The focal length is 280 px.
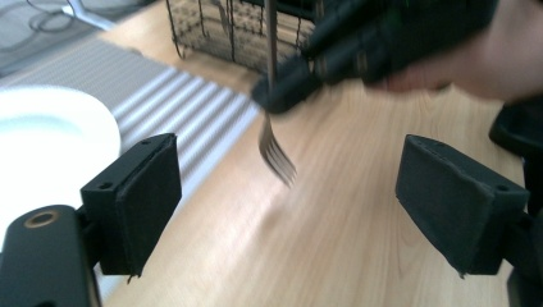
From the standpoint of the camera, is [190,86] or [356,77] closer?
[356,77]

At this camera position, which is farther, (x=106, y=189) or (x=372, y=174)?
(x=372, y=174)

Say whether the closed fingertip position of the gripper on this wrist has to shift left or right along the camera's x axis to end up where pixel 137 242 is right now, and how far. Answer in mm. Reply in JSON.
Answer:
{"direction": "left", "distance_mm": 45}

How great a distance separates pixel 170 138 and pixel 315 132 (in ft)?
0.808

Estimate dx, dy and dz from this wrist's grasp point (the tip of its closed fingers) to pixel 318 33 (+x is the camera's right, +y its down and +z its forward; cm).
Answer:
(2.0, -7.8, 6.3)

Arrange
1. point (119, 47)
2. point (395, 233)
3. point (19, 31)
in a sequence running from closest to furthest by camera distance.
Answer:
point (395, 233)
point (119, 47)
point (19, 31)

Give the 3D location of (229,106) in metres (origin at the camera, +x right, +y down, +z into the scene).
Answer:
(-0.051, -0.058, 0.342)

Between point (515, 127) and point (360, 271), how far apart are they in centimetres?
25.9

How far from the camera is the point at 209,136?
0.310 meters

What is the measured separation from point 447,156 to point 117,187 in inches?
3.59

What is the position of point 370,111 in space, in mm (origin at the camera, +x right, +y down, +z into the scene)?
(126, -53, 352)

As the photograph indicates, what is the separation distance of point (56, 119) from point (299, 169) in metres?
0.253

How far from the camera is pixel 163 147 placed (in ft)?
0.292

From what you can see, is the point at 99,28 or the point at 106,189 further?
the point at 99,28

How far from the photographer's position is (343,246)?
240 millimetres

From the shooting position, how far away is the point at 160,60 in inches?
15.50

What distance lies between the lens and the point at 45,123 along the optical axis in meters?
0.283

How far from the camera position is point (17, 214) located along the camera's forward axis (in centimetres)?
23.3

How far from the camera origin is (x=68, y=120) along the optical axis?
0.914 feet

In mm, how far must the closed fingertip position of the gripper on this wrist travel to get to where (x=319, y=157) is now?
194

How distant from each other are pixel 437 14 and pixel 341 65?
0.158ft

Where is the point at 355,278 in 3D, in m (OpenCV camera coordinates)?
(0.068, 0.101, 0.224)

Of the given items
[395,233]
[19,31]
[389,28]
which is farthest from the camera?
[19,31]

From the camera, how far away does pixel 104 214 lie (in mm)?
67

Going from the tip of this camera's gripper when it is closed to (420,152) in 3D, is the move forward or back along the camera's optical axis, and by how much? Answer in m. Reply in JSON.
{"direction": "back", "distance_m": 0.022}

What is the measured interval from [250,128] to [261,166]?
0.181 feet

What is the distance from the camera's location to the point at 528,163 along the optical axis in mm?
309
